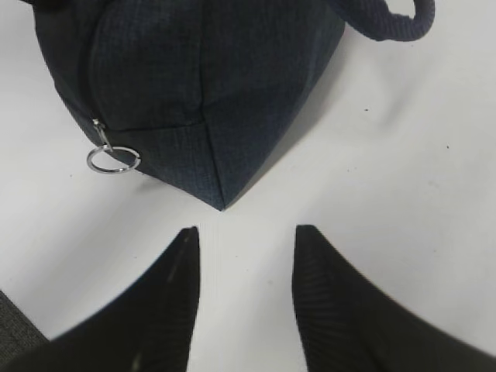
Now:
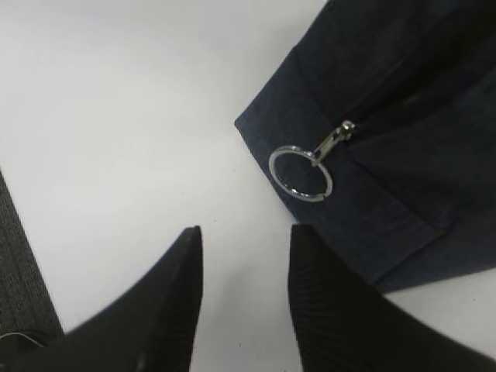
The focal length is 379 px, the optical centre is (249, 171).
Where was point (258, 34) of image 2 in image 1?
hidden
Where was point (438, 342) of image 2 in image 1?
on the gripper
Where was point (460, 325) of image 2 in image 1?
[290, 195]
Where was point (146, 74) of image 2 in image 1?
[16, 96]
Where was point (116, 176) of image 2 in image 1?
[11, 182]
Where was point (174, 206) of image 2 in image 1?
[63, 188]
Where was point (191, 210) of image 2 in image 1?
[77, 186]
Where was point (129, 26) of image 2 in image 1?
out of view
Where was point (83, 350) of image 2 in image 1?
on the gripper
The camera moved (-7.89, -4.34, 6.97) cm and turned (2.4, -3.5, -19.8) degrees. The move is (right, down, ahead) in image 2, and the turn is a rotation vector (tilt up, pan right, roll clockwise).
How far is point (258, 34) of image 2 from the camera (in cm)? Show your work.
Match in image 1: hidden, so can't triangulate
Depth by eye ≈ 33.4 cm
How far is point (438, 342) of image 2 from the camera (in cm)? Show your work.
Match in image 1: it moves with the camera, so can't triangulate
Depth by eye ≈ 6.3 cm
